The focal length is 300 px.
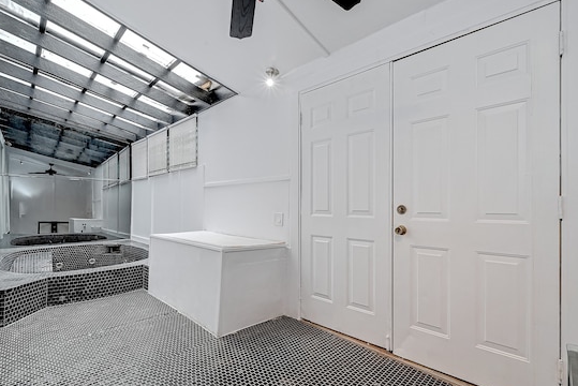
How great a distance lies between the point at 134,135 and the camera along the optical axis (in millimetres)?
5727

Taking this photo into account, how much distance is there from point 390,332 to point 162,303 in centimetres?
224

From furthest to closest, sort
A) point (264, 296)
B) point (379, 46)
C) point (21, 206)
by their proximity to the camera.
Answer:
1. point (21, 206)
2. point (264, 296)
3. point (379, 46)

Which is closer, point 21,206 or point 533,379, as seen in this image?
point 533,379

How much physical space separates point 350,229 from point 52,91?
4.55 metres

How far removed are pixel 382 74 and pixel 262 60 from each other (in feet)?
3.79

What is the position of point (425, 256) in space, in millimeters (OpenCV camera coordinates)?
(892, 416, 2006)

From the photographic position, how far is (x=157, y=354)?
6.71 feet

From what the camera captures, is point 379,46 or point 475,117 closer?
point 475,117

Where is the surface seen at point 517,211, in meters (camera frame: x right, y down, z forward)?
(1.25, 0.10, 1.67)

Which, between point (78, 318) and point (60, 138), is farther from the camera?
point (60, 138)

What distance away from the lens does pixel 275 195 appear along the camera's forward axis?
3039 mm

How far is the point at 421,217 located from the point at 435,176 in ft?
0.93

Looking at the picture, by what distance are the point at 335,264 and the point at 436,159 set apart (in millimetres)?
1149

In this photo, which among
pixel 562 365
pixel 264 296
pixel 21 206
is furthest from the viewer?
pixel 21 206

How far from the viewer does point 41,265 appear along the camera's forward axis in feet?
13.4

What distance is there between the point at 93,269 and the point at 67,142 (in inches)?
159

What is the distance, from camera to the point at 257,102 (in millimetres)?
3266

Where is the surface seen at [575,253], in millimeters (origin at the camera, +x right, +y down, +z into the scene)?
(1389, 292, 1506)

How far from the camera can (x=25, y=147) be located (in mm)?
5941

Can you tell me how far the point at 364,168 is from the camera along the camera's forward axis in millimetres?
2344

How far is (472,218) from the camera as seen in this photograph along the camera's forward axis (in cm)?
182

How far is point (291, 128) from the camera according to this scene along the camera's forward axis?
2876 mm
